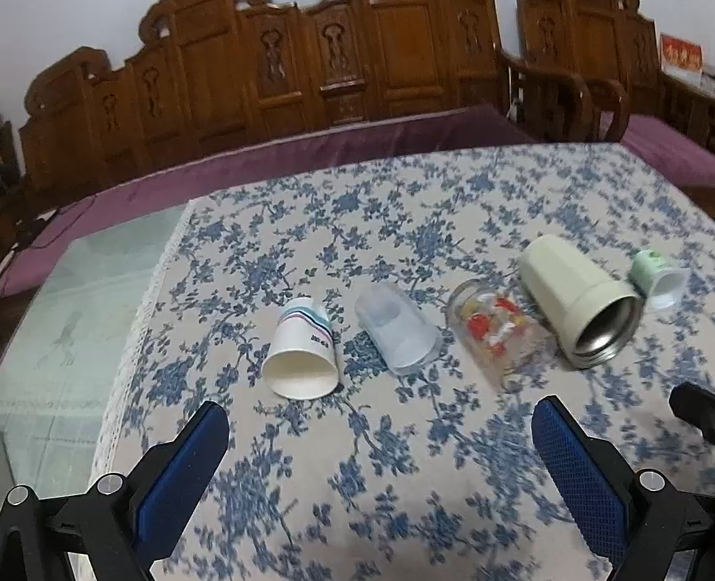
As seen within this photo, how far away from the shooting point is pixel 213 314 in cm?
46.8

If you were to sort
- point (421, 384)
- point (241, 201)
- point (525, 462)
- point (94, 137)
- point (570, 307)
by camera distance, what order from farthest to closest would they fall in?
point (94, 137) → point (241, 201) → point (421, 384) → point (570, 307) → point (525, 462)

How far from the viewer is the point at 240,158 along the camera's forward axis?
1.178 metres

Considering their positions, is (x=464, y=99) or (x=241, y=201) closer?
(x=241, y=201)

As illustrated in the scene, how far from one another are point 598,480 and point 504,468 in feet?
0.800

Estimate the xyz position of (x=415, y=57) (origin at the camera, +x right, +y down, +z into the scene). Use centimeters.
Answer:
(19.4, -83.1, 115.7)

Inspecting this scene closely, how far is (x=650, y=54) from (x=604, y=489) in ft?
6.246

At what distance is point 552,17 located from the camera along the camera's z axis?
1045 millimetres

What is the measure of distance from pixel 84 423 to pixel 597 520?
1.701 feet

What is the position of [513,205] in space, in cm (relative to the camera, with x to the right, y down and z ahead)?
(24.6, -13.5, 55.6)

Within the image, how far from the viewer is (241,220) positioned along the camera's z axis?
0.633 metres

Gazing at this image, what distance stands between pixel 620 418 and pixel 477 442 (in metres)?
0.145

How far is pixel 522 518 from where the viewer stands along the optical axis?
9.54 inches

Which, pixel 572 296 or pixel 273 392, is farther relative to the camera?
pixel 273 392

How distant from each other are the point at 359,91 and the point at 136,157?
0.914m

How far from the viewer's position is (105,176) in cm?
129.7

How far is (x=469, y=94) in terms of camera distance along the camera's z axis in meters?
1.217

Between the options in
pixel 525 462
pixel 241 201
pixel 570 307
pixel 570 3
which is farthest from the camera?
pixel 570 3

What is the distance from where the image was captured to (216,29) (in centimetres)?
107.1

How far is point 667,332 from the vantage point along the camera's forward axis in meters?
0.334

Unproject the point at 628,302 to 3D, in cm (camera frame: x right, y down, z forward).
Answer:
(26.8, 1.1, 30.6)

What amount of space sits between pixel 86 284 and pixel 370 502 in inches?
25.63

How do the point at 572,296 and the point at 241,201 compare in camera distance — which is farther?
the point at 241,201
